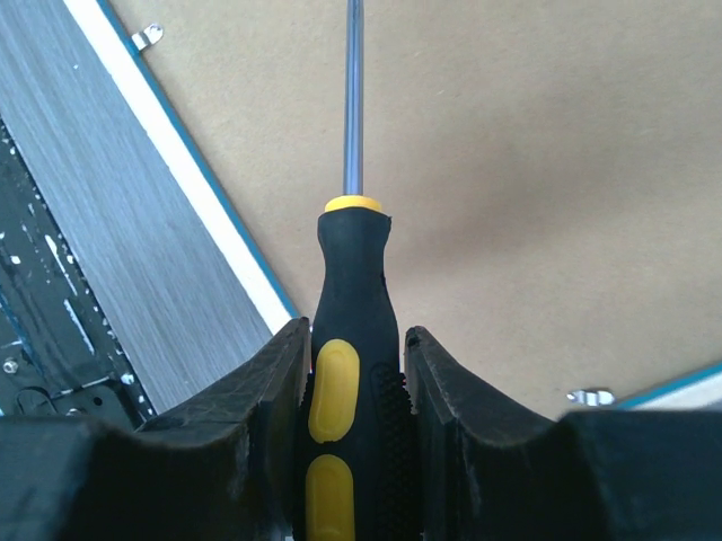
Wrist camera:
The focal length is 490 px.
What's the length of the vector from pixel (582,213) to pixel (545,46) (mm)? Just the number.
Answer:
83
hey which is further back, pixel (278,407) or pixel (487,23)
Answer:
pixel (487,23)
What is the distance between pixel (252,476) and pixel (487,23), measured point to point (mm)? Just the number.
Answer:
229
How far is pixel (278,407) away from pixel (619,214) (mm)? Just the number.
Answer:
218
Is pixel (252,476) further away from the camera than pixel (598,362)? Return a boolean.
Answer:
false
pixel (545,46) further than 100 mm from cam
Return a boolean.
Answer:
true
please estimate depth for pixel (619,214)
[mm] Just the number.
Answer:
244
